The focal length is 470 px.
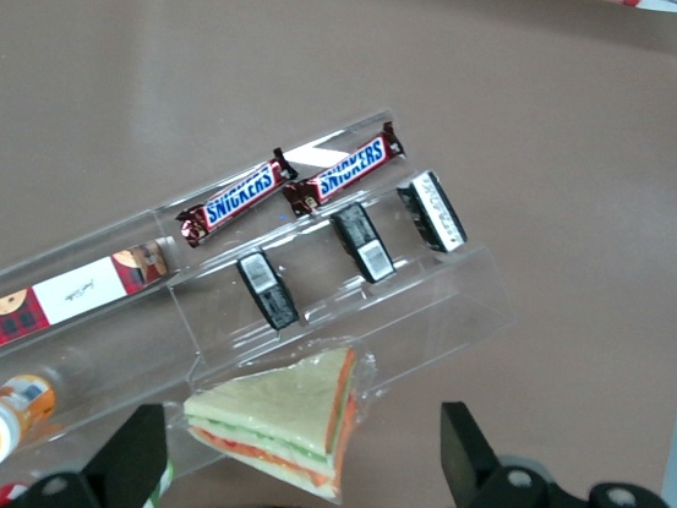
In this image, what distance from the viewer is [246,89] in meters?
0.54

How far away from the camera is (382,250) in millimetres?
424

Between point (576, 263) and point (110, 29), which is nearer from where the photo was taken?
point (110, 29)

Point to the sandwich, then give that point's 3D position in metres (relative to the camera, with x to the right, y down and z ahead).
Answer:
(284, 421), at (-0.038, 0.118, 0.335)

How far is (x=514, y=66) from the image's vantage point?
568 millimetres

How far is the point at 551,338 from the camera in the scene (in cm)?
59.4

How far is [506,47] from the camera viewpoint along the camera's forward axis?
1.854 feet

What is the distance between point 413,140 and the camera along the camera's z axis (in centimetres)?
56.1

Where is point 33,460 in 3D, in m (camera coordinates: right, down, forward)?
(-0.269, 0.183, 0.415)

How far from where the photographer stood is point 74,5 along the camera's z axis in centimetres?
51.5

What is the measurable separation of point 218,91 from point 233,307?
251mm

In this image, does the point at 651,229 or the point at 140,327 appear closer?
the point at 140,327

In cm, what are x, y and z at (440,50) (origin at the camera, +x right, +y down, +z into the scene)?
(12.1, -24.3, 55.8)

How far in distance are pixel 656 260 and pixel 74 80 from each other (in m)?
0.74

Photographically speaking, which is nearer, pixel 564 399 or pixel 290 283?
pixel 290 283

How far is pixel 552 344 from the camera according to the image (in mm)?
595

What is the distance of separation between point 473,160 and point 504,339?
0.23 m

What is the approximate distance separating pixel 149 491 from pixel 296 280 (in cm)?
42.8
